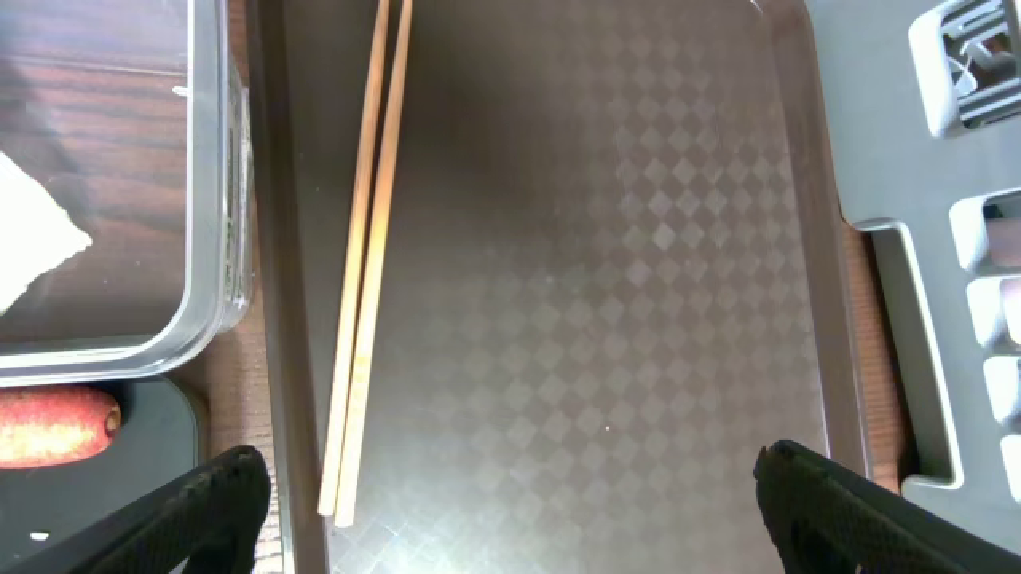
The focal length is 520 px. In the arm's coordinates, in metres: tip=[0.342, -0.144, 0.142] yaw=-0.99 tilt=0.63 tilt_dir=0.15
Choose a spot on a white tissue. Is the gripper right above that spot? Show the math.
White tissue: pixel (40, 236)
Going straight down, the gripper lands at: (416, 394)
Offset right in the image ≈ -0.141 m
Offset up in the image ≈ 0.062 m
Image right, in the arm's axes = (cos(yaw), sin(yaw)) = (cos(-0.99), sin(-0.99)) = (0.549, -0.836)
Image up, in the arm's axes = (-sin(yaw), cos(yaw)) = (0.836, 0.549)
Move = offset right × image right + offset up × image up = -0.141 × (0.549, -0.836) + 0.062 × (0.836, 0.549) = (-0.026, 0.152) m
Goal = tip + move = (0.342, -0.144) + (-0.026, 0.152) = (0.316, 0.008) m
Length of the move = √((-0.026)² + 0.152²) = 0.154 m
Lined up (within 0.02 m)? 0.154 ≥ 0.02, so no
